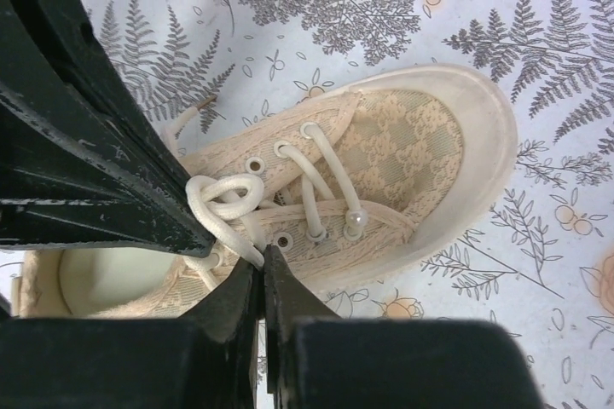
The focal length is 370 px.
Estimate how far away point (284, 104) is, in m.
0.231
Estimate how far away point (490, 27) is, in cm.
21.3
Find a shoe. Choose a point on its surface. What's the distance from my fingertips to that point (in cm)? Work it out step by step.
Where the fingertips would meet: pixel (262, 254), depth ≈ 14.9 cm
Shoe: pixel (373, 169), depth ≈ 18.2 cm
Forward = object depth - fingertip depth = 18.2 - 14.9 = 3.3 cm
Right of the fingertips ≈ 5.5 cm
Down from the fingertips ≈ -3.7 cm
Total distance = √(forward² + right² + down²) = √(3.3² + 5.5² + (-3.7)²) = 7.4 cm
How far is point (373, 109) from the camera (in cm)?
17.4
